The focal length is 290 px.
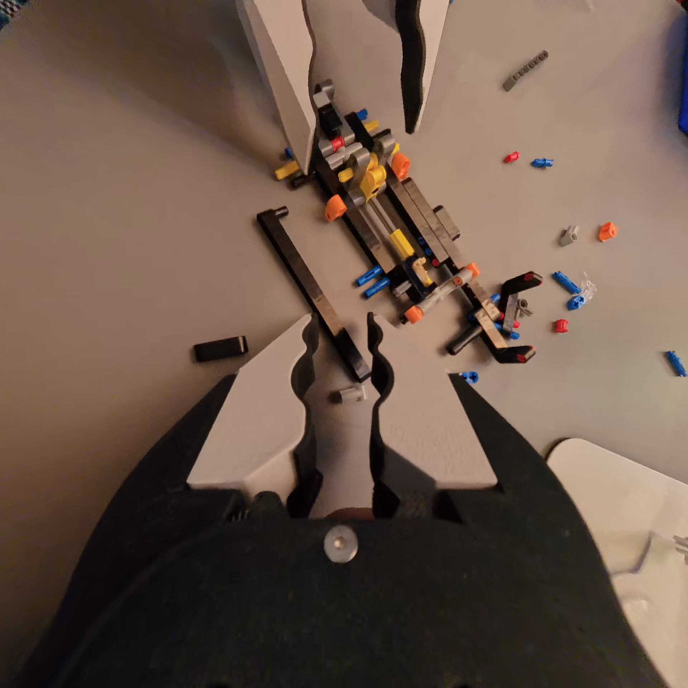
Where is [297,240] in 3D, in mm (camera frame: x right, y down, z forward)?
(-26, -58, 160)

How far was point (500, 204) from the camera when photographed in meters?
0.210

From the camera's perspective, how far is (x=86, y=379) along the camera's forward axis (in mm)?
123

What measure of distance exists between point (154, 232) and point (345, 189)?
10.1 centimetres

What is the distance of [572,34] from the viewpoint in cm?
26.3

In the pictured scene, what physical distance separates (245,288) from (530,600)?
5.80 inches

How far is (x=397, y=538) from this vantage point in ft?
0.164

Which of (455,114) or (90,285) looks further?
(455,114)

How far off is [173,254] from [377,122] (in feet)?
0.466

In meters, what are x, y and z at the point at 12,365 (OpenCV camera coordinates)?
(-0.134, 0.009, 0.116)

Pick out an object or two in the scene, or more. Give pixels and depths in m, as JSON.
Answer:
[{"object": "chassis", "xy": [394, 230], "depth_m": 0.178}, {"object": "long black L-shaped beam", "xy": [297, 268], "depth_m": 0.153}, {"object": "short black beam", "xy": [219, 348], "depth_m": 0.135}, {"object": "white tray", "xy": [614, 521], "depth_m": 0.197}, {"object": "black sub-assembly", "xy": [510, 316], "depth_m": 0.189}, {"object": "small grey pin", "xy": [348, 394], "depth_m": 0.150}]

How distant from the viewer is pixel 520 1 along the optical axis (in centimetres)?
24.7

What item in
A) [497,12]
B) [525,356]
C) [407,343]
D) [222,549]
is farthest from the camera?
[497,12]

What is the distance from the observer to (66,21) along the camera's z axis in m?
0.139

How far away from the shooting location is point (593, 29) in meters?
0.275

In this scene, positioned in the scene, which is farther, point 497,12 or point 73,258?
point 497,12

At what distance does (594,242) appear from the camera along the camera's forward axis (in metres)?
0.235
